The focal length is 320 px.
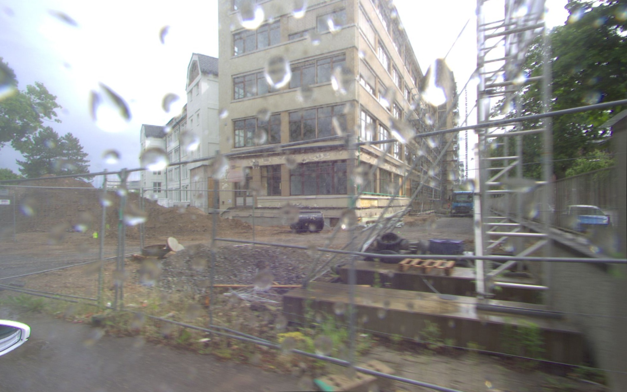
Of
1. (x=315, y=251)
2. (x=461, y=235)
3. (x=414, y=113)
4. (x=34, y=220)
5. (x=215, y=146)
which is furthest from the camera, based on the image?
(x=215, y=146)

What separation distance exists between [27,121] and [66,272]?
16.6 metres

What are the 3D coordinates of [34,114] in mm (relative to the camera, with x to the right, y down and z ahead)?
(-15796, -4749, 18109)

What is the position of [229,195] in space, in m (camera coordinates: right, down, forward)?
(-7.65, -0.59, 29.18)

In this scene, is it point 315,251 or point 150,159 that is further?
point 150,159

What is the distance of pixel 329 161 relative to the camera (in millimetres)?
24719

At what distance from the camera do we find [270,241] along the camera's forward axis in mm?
14280

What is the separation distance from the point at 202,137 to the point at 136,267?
3465 centimetres

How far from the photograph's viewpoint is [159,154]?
257 feet

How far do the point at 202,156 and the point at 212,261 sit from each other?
35401 mm

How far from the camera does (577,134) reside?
64.5 feet

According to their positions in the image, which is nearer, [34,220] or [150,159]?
[34,220]

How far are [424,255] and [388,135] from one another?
30.3m

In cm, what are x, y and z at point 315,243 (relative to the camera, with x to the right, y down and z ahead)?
(5, 167, 1334)

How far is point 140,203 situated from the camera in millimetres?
9251

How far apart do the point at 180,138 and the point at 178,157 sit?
5351 mm

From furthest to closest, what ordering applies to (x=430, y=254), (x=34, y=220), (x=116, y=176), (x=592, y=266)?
(x=34, y=220), (x=430, y=254), (x=116, y=176), (x=592, y=266)

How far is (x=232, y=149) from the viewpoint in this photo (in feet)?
95.3

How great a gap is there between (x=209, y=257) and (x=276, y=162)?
65.8ft

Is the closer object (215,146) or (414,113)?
(414,113)

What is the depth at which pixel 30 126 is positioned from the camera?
18.5m

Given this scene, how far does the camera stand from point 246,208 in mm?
28607

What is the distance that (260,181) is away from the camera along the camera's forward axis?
27.8 meters
